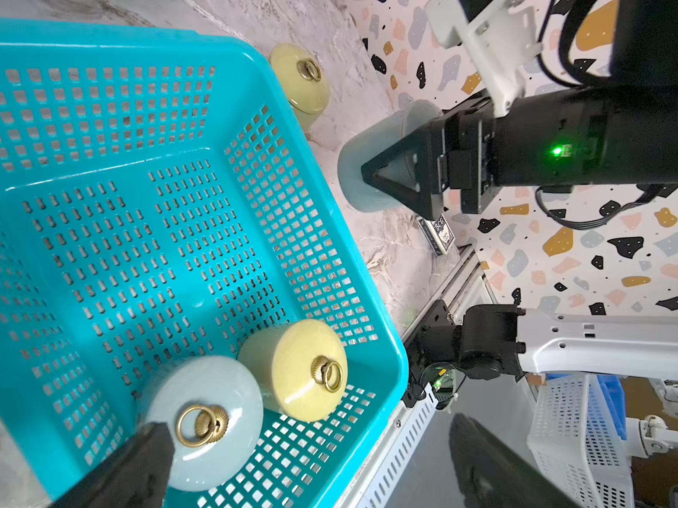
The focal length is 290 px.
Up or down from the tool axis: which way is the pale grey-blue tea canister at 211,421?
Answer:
down
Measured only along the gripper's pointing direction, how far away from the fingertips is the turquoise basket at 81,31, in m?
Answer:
0.161
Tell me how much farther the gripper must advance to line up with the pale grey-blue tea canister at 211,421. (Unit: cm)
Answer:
6.2
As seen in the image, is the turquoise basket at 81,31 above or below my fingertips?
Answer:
above
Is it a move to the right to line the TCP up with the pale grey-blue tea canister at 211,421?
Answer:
nope
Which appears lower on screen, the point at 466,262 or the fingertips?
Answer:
the fingertips
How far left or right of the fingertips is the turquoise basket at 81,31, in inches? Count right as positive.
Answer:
-5.6
